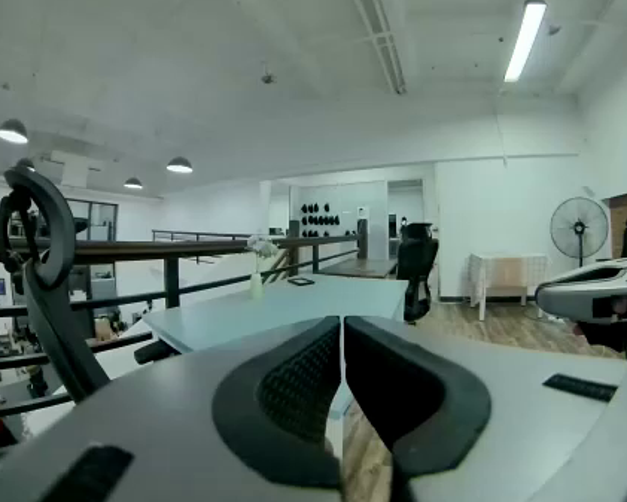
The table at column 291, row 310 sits 0.9 m from the camera.
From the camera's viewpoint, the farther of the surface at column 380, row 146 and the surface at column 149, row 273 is the surface at column 149, row 273.
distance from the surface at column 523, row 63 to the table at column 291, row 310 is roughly 3.1 m
